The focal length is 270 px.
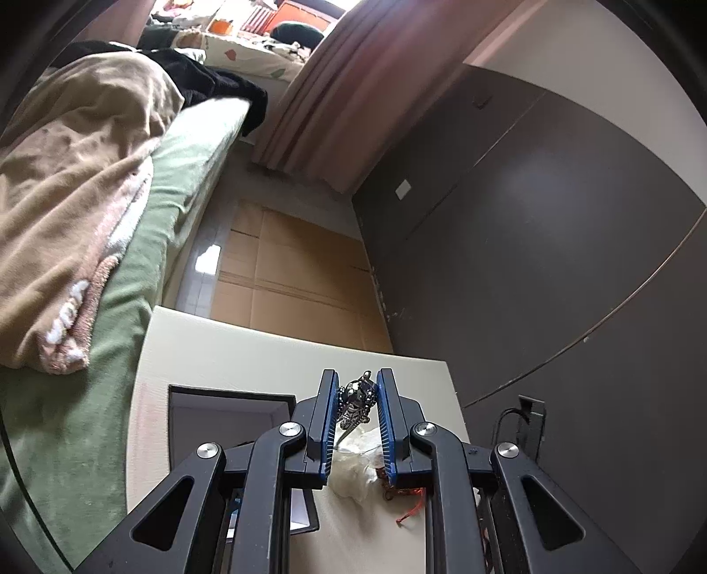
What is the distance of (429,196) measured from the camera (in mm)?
1067

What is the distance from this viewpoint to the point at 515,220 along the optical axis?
715 mm

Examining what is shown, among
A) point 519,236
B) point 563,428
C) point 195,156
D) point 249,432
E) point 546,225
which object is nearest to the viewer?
point 249,432

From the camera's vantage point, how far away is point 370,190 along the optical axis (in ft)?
4.887

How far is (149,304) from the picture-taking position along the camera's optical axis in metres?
0.253

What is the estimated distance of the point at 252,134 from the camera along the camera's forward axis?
46.38 inches

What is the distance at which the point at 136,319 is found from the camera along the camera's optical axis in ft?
0.727

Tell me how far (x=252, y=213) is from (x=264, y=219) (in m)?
0.063

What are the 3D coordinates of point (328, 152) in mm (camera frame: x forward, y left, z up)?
(1321, 152, 854)

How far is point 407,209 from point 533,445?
1147mm

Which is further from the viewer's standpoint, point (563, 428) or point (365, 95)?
point (365, 95)

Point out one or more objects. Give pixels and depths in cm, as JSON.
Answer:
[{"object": "ornate silver pendant", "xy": [355, 400], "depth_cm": 13.5}, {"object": "open black box", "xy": [229, 411], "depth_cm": 19.1}]

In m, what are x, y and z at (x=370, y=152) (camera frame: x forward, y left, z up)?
(1.334, -0.082, 0.860)

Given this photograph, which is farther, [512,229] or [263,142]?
[263,142]

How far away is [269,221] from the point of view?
3.661 feet

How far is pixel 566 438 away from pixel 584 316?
30.5 cm

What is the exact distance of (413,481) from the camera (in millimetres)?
65

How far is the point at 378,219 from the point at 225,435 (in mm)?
1319
